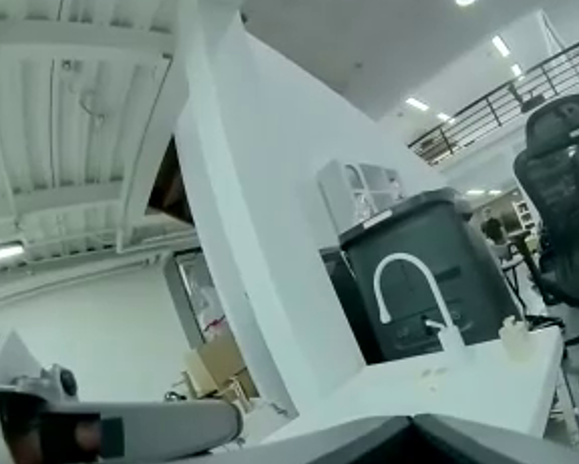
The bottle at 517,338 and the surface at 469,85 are 6.32 meters apart.
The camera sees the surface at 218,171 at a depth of 1.26 meters.
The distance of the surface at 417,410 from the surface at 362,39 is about 6.15 meters.
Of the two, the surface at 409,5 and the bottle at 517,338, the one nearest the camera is the bottle at 517,338.
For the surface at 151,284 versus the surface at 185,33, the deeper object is the surface at 151,284.
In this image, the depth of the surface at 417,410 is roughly 0.56 meters.
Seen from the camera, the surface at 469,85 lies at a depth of 5.09 meters.
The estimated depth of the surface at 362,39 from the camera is 5.16 meters.
